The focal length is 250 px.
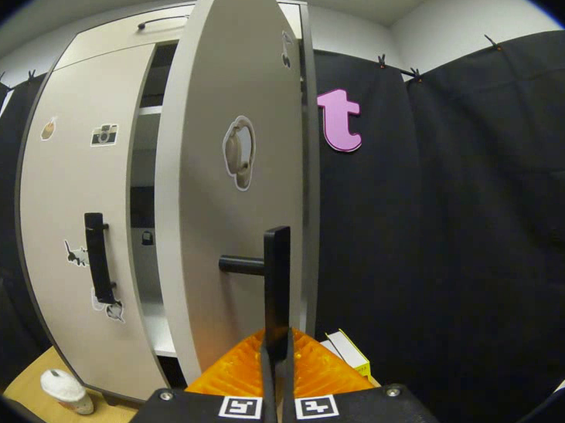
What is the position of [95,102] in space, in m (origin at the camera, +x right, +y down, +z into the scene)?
(-0.115, -0.078, 0.106)

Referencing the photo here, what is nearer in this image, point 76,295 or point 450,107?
point 76,295

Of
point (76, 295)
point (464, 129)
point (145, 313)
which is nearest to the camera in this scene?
point (76, 295)

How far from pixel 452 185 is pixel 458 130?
99 mm

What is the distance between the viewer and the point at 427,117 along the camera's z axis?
34.3cm

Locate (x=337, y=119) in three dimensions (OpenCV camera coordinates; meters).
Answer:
(0.080, -0.151, 0.329)

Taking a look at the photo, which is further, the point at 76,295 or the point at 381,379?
the point at 381,379

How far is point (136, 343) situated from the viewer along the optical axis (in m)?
0.116

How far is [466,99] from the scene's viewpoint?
0.848 feet

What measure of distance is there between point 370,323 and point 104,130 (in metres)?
0.434

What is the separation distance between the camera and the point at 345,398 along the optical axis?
0.051m

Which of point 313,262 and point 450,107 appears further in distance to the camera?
point 450,107

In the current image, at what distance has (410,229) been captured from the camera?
0.359 metres

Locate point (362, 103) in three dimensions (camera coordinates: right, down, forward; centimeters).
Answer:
(12.6, -19.4, 34.1)

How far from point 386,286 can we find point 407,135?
28.3 centimetres

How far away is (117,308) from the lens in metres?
0.114

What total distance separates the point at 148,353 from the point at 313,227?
0.141m

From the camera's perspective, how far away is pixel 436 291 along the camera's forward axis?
321 millimetres

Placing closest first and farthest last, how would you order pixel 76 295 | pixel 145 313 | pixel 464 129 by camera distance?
pixel 76 295 < pixel 145 313 < pixel 464 129

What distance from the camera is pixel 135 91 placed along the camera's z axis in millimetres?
110

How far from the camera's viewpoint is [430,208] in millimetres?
349

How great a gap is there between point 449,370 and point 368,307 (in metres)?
0.208

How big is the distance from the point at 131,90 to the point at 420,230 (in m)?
0.421
